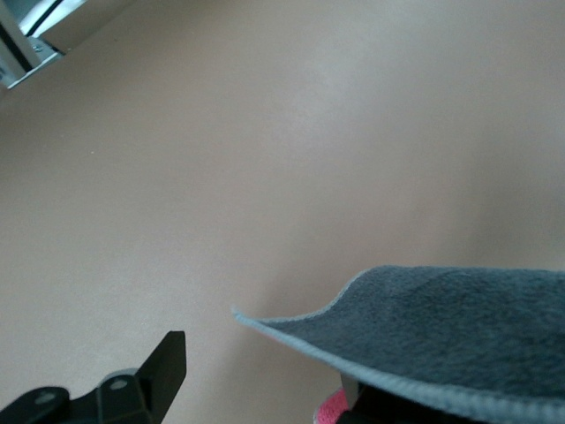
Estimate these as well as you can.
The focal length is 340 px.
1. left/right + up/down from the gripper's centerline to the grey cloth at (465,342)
right by 8.6 centimetres, then up by 1.1 centimetres
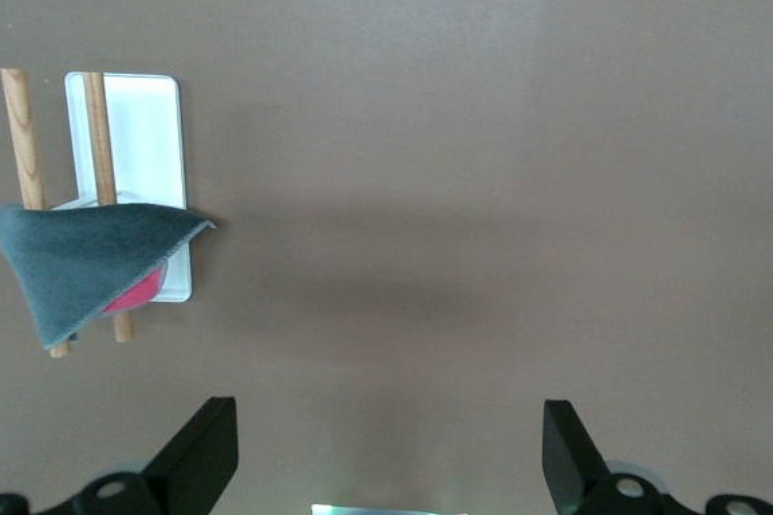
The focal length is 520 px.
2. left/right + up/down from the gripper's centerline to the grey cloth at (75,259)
left by 27.8 centimetres, then up by 0.1 centimetres
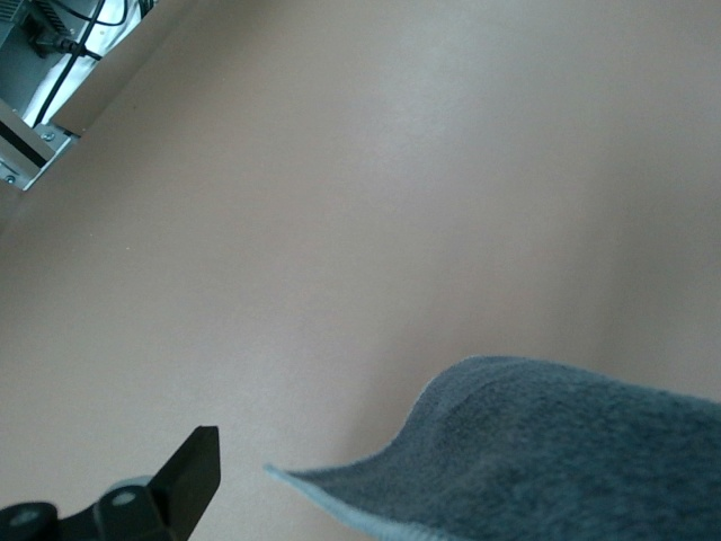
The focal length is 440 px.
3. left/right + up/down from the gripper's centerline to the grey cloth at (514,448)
right by 6.6 centimetres, then down by 0.2 centimetres
